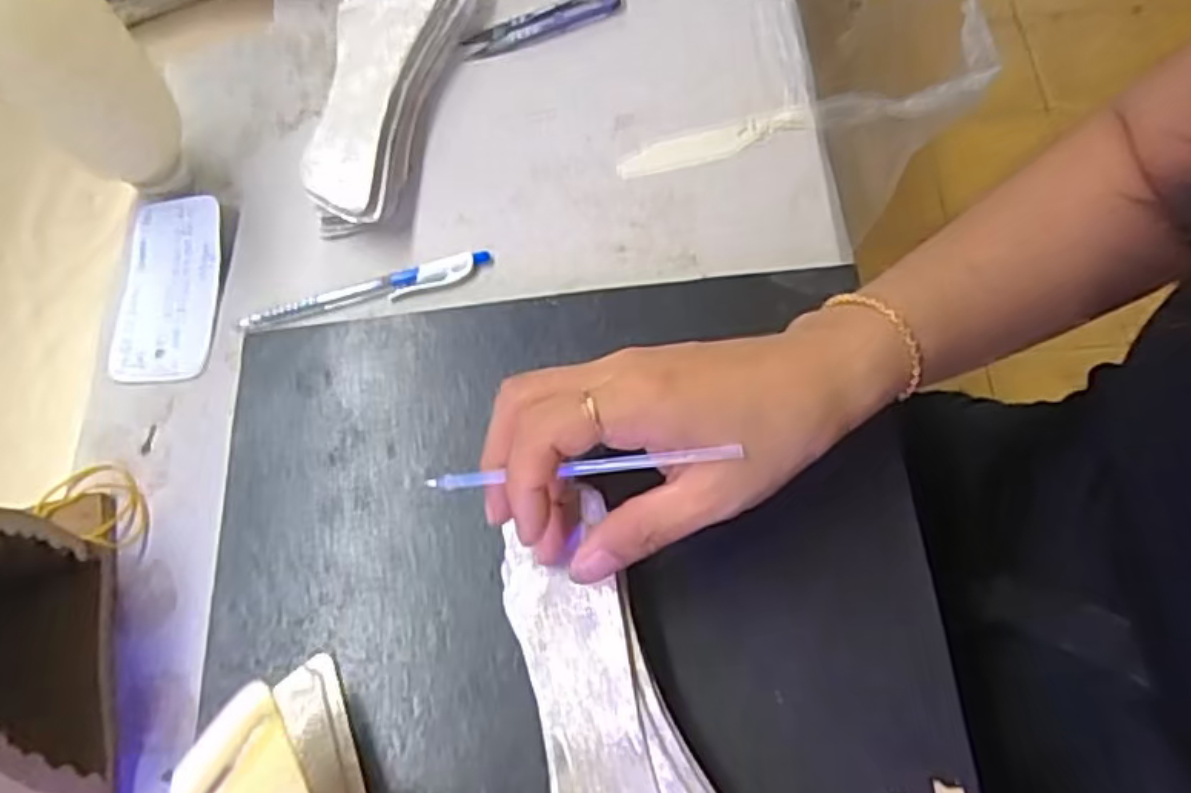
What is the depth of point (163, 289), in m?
0.465
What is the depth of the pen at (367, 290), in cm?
45.7
